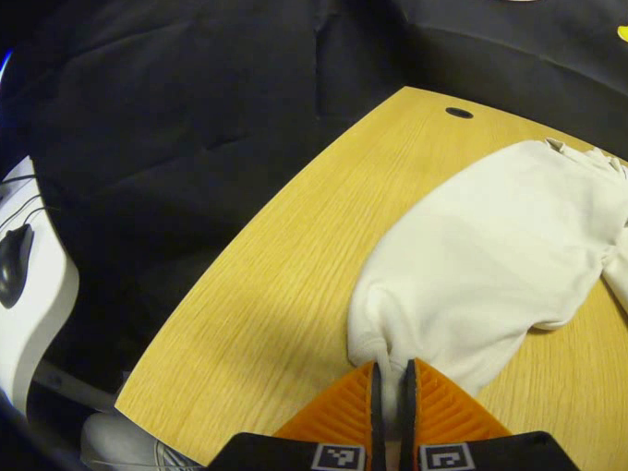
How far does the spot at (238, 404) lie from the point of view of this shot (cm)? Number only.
12.6

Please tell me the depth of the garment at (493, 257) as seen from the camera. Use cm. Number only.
17.4

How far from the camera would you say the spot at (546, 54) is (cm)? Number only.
37.5

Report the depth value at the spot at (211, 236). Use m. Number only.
0.780

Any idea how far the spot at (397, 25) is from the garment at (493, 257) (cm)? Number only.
65.4

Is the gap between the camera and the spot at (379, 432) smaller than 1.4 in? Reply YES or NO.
NO

